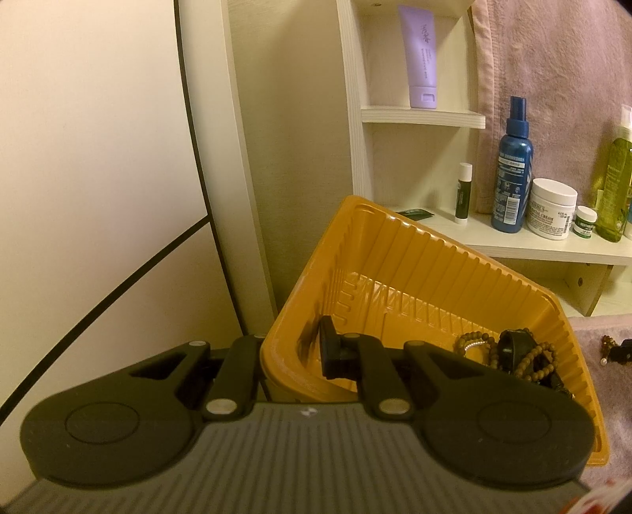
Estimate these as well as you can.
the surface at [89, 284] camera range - 0.226 metres
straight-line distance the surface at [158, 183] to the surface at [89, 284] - 0.144 metres
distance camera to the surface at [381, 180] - 0.363 metres
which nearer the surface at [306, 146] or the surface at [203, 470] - the surface at [203, 470]
